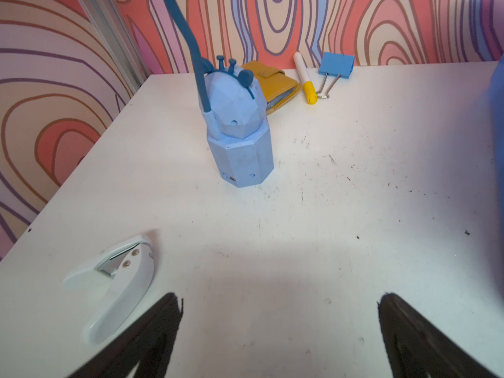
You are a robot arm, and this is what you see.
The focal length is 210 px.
Which way and how far, horizontally and vertically, to line the fingers up with the yellow cap @ column 310, row 94?
Right by 4.5 centimeters, up by 6.1 centimeters

Up-down offset from the TCP line to the blue binder clip @ column 337, row 65, per the wrist camera?
Up by 9.6 centimeters

Is the arm lined up on the white hole punch @ column 116, row 285, give or take 5.1 centimeters?
No

Looking at this photo, what's the depth of the blue binder clip @ column 337, row 65?
33.8 centimeters

Is the blue binder clip @ column 337, row 65 found on the right side of the jaws from the camera's view?
Yes

What's the along-axis gap between the gripper tips and the white hole punch @ column 116, row 285?
4.1 centimeters

